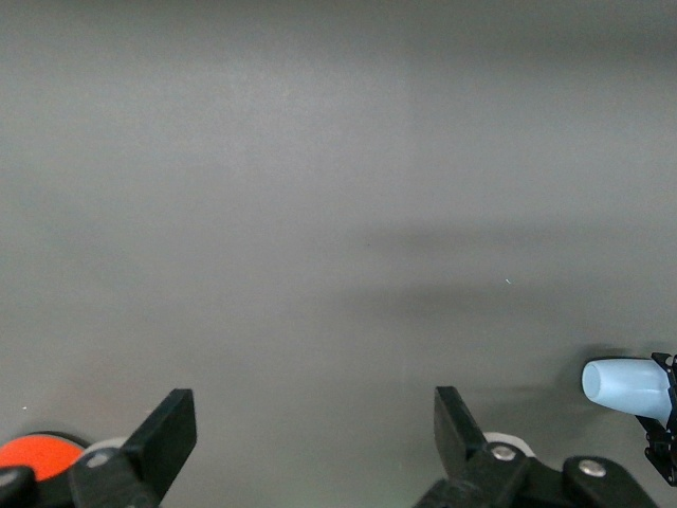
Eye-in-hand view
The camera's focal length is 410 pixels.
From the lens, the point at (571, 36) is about 468 millimeters away.
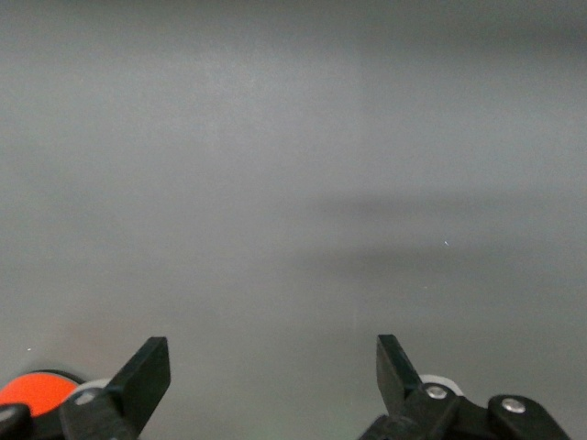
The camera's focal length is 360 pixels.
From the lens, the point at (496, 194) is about 517 millimeters away.
